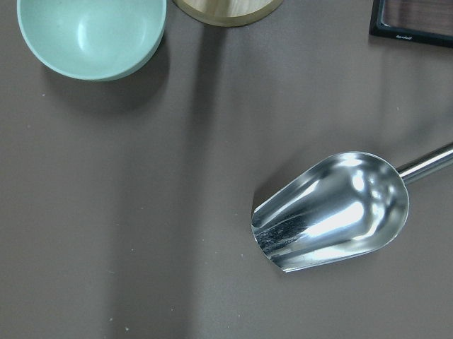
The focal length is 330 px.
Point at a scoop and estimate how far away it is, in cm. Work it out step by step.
Position in the image: (333, 210)
Endpoints: (343, 153), (369, 252)
Span in pixels = √((369 - 343)² + (252 - 153)²) = 102 px
True span ≈ 9.9 cm
Depth = focal length × true span / span in pixels = 330 × 9.9 / 102 = 32.0 cm
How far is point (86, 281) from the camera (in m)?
0.345
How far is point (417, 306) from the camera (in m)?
0.344
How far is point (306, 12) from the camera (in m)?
0.350
